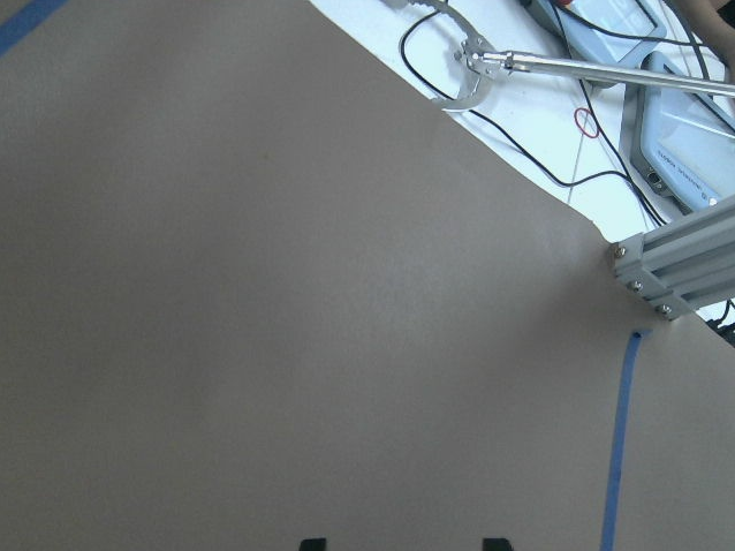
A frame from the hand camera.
Which is farther from the spot the photo was taken from, the spot at pixel x=163, y=278 or the aluminium frame post at pixel x=666, y=263?
Answer:
The aluminium frame post at pixel x=666, y=263, by depth.
Which is farther from the spot the photo was taken from, the spot at pixel x=25, y=50 or the spot at pixel x=46, y=452?
Answer:
The spot at pixel x=25, y=50, by depth.
Which is farther from the spot the photo was taken from, the spot at pixel x=543, y=150 or the spot at pixel x=608, y=363?
Answer:
The spot at pixel x=543, y=150, by depth.
Which is farther from the spot the photo was taken from, the spot at pixel x=461, y=66 or the spot at pixel x=353, y=448?
Answer:
The spot at pixel x=461, y=66, by depth.
Distance from the aluminium frame post at pixel x=666, y=263 to the spot at pixel x=461, y=66?
Answer:
Around 12.4 inches.
How far is the spot at pixel x=25, y=50 located from the spot at pixel x=608, y=363?
Answer:
Straight line: 14.8 inches.
Tell me how far it is between the spot at pixel x=163, y=278 and the spot at pixel x=353, y=448.
Answer:
4.6 inches
